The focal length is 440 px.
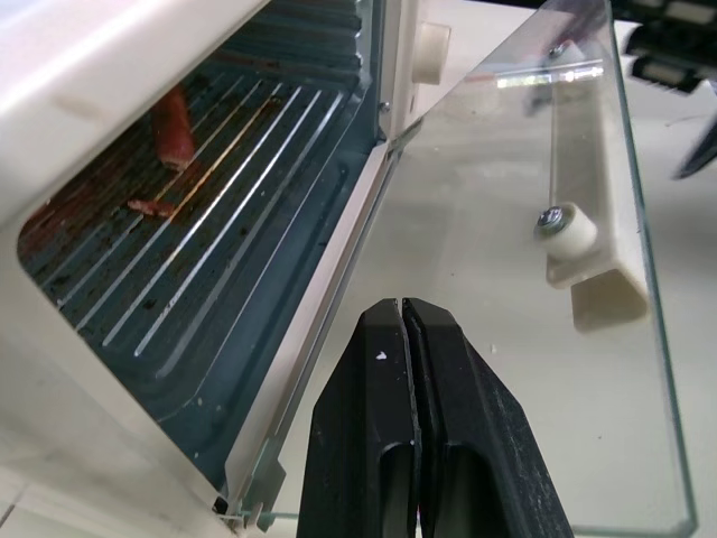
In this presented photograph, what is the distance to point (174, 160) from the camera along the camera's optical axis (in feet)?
0.764

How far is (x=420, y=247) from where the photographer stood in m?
0.284

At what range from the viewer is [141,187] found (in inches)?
9.17

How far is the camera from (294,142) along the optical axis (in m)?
0.255

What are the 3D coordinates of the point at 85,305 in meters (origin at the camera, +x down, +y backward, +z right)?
(0.015, -0.190, -0.119)

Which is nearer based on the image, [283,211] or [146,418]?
[146,418]

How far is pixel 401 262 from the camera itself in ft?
0.905

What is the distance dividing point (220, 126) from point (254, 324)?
0.423ft

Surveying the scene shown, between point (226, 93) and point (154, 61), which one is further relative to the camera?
point (226, 93)

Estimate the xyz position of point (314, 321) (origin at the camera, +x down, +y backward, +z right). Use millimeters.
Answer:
(24, -214, -21)

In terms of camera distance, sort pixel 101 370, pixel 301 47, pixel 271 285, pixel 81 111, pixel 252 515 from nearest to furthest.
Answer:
pixel 81 111, pixel 101 370, pixel 252 515, pixel 271 285, pixel 301 47

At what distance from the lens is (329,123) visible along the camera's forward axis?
0.872ft

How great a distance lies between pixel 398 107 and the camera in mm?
296

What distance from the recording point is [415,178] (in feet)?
1.061

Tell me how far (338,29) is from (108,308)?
0.656 ft

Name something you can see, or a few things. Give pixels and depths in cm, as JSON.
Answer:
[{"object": "sausage tray", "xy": [214, 214], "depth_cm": 22.3}]

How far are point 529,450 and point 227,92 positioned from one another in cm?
27.9

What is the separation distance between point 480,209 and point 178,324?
0.210 meters
